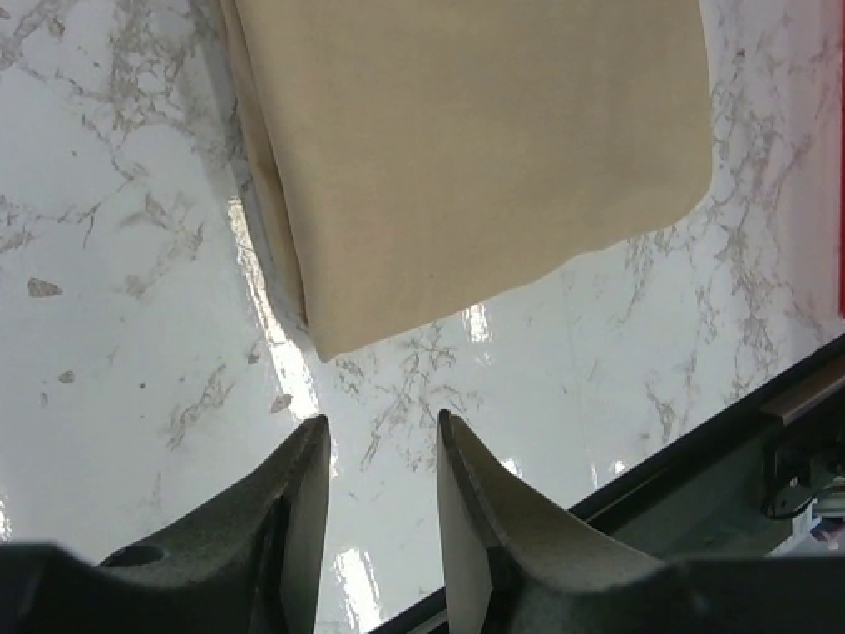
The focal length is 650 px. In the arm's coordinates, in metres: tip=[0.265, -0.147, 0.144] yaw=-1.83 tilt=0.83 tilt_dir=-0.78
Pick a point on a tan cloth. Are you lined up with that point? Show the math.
Tan cloth: at (471, 115)
Going straight down, the gripper lands at: (224, 340)
Offset right in the image ≈ 0.100 m
Offset up in the image ≈ 0.090 m
Image right, in the arm's axes = (cos(yaw), sin(yaw)) = (cos(-1.83), sin(-1.83)) = (-0.256, -0.967)
Image up, in the arm's axes = (-sin(yaw), cos(yaw)) = (0.967, -0.256)
Move = offset right × image right + offset up × image up = 0.100 × (-0.256, -0.967) + 0.090 × (0.967, -0.256) = (0.061, -0.120) m
Target = tip + move = (0.265, -0.147) + (0.061, -0.120) = (0.326, -0.267) m
Distance to move = √(0.061² + (-0.120)²) = 0.135 m
Lined up (within 0.02 m)? 0.135 ≥ 0.02, so no
